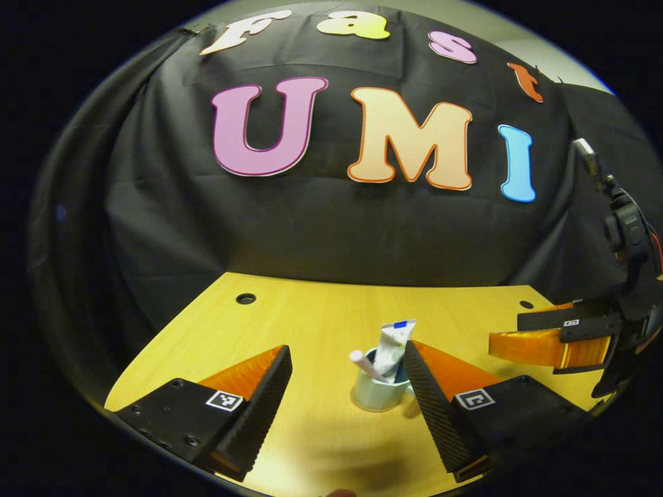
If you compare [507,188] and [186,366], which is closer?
[186,366]

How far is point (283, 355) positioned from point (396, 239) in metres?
0.526

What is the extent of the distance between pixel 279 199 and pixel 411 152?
36.6 centimetres

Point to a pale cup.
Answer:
(379, 394)

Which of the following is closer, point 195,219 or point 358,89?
point 358,89

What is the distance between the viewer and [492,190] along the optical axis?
0.523 metres

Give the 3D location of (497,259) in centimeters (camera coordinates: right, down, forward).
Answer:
(59.0, 4.1, 62.6)

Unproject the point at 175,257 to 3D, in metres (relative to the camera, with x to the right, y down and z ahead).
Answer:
(-0.486, 0.028, 0.561)

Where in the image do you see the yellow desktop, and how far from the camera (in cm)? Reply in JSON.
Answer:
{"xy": [322, 325], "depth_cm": 47.3}

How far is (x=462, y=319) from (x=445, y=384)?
50.9cm

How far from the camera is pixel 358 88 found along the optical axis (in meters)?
0.417

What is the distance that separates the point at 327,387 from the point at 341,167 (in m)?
0.533

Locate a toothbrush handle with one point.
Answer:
(362,362)

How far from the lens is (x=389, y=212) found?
56.0 centimetres

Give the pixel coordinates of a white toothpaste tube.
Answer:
[395, 344]

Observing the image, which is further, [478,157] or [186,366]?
[478,157]

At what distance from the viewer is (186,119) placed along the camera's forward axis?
1.387ft

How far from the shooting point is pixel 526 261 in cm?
62.4

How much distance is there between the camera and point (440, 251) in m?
0.611

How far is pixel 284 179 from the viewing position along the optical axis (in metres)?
0.520

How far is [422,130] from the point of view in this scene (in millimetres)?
461
